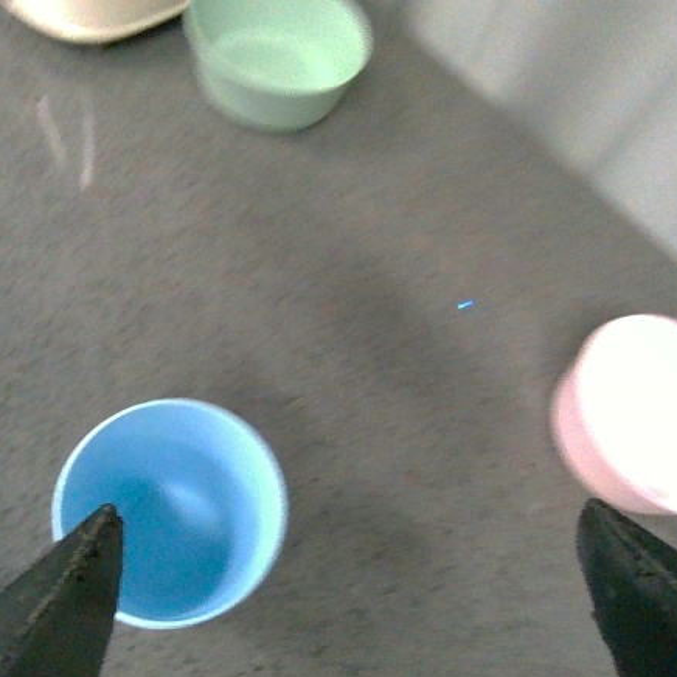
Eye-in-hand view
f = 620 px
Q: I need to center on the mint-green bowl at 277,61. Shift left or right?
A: left
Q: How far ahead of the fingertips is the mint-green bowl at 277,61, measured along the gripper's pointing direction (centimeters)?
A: roughly 43.3 cm
